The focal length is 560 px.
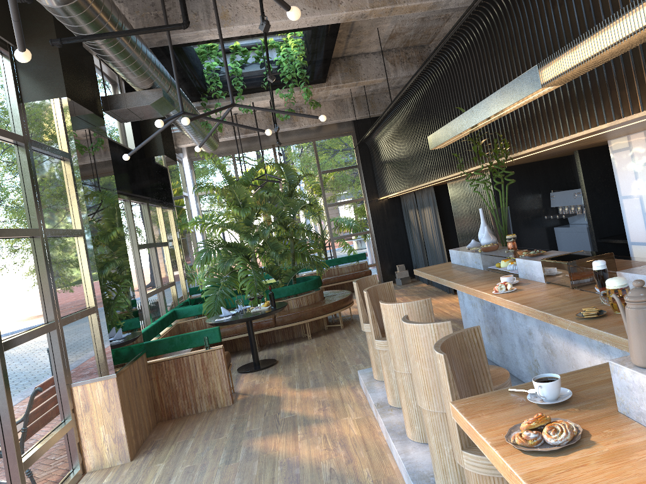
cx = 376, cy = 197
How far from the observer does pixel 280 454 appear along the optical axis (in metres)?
4.44

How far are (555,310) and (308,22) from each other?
4461 millimetres

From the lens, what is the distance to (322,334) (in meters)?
8.85

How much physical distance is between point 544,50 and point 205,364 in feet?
15.1

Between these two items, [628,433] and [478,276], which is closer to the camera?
[628,433]

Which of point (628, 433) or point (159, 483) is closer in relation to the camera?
point (628, 433)

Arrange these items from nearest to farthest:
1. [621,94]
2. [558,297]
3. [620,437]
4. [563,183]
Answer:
[620,437]
[558,297]
[621,94]
[563,183]

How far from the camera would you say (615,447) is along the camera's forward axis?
4.67 feet

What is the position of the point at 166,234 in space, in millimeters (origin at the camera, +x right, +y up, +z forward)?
(-3316, -584, 8866)

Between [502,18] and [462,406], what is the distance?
414 centimetres

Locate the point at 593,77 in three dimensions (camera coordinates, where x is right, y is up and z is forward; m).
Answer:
(1.54, 0.85, 3.97)

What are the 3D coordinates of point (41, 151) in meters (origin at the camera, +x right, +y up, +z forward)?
(-2.95, 0.40, 4.93)

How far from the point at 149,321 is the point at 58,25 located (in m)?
4.25

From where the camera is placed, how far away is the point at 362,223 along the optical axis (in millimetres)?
13645

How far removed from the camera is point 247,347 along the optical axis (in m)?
8.85

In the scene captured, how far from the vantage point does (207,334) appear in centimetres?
605

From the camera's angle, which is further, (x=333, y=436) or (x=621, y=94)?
(x=333, y=436)

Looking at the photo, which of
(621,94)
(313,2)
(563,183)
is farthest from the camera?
(563,183)

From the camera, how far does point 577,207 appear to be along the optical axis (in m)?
6.93

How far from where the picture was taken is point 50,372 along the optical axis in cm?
469

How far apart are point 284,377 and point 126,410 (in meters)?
2.06

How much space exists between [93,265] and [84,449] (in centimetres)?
159

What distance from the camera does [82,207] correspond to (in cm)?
496
